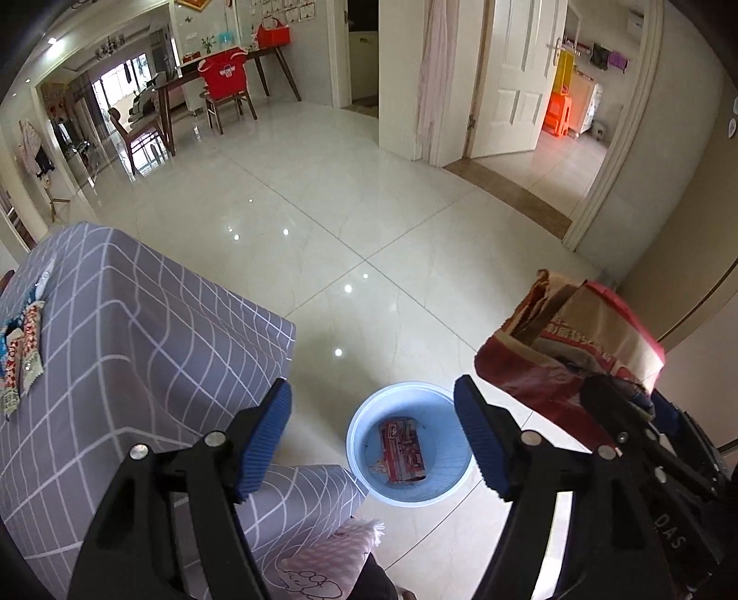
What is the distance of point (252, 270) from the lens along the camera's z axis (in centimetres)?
98.2

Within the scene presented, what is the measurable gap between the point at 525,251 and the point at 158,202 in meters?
2.063

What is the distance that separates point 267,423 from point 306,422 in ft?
2.228

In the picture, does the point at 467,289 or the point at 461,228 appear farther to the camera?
the point at 461,228

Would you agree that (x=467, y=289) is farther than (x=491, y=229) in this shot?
No

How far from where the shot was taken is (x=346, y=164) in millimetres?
1388

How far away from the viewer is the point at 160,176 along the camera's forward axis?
1553mm

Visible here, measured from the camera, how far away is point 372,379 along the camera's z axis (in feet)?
2.511

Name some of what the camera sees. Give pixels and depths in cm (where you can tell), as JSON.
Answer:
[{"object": "red-draped chair", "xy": [226, 83]}, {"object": "flat red wrapper", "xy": [401, 448], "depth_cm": 62.1}, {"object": "pink fringed cloth", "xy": [323, 559]}, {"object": "grey checked worktop", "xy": [116, 333]}, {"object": "open white door", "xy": [517, 79]}]

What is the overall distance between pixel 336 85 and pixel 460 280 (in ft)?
6.791

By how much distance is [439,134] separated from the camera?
120.6 centimetres

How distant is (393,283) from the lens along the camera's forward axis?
94.1 centimetres

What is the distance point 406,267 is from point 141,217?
1647mm

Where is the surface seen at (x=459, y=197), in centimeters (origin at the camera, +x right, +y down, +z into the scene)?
(40.5, -52.5, 122.4)

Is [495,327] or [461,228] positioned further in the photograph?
[461,228]

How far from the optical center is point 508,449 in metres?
0.068

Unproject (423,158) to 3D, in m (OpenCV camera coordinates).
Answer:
(0.277, -0.837, 1.404)

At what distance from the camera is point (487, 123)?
4.188 feet
